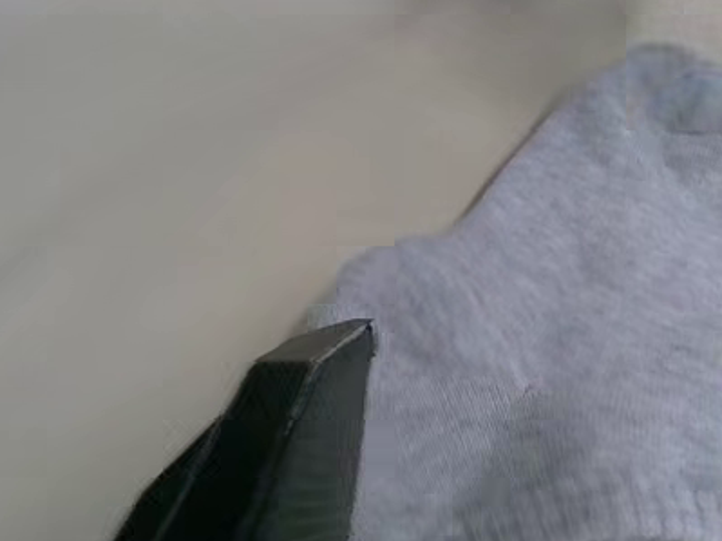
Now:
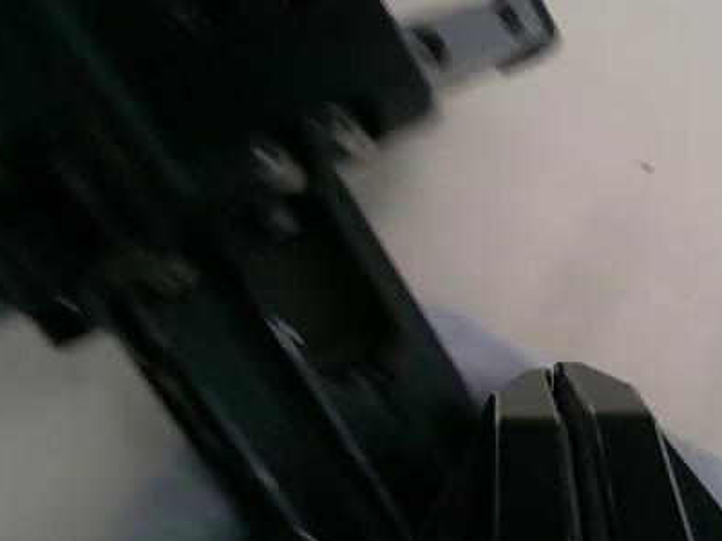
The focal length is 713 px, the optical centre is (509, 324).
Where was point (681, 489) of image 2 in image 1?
on the gripper
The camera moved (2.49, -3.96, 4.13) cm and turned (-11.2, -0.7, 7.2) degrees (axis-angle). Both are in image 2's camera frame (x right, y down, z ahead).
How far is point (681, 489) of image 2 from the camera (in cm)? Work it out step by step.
In image 1: it moves with the camera, so can't triangulate
Depth ~ 6.7 cm
